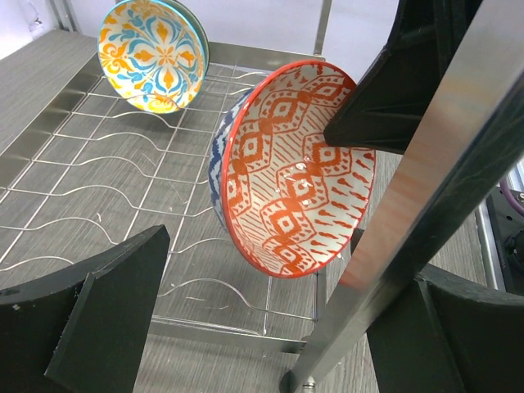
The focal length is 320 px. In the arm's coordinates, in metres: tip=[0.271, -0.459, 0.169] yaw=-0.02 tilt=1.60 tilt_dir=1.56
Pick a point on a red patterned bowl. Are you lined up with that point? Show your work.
Red patterned bowl: pixel (295, 191)
Where the gripper would land if lowered vertically: (254, 260)
Error right in the picture ≈ 0.027 m
Error up in the picture ≈ 0.063 m
Picture right, in the arm's axes = (cos(yaw), sin(yaw)) = (cos(-0.02), sin(-0.02)) = (1.000, -0.020)
Picture up, in the arm's axes = (-sin(yaw), cos(yaw)) = (0.020, 1.000)
Move = error right × picture right + error up × picture up = 0.027 × (1.000, -0.020) + 0.063 × (0.020, 1.000) = (0.028, 0.062) m
Goal = tip + move = (0.271, -0.459) + (0.028, 0.062) = (0.299, -0.397) m
Distance to move = √(0.028² + 0.062²) = 0.068 m
Lined up (within 0.02 m)? 0.068 ≥ 0.02, so no
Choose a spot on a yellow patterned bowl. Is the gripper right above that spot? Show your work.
Yellow patterned bowl: pixel (151, 52)
Where the gripper would land if lowered vertically: (254, 260)
Error right in the picture ≈ -0.132 m
Error up in the picture ≈ 0.306 m
Picture right, in the arm's axes = (cos(yaw), sin(yaw)) = (cos(-0.02), sin(-0.02)) = (1.000, -0.020)
Picture up, in the arm's axes = (-sin(yaw), cos(yaw)) = (0.020, 1.000)
Move = error right × picture right + error up × picture up = -0.132 × (1.000, -0.020) + 0.306 × (0.020, 1.000) = (-0.126, 0.309) m
Goal = tip + move = (0.271, -0.459) + (-0.126, 0.309) = (0.145, -0.150) m
Distance to move = √((-0.126)² + 0.309²) = 0.334 m
Lined up (within 0.02 m)? 0.334 ≥ 0.02, so no
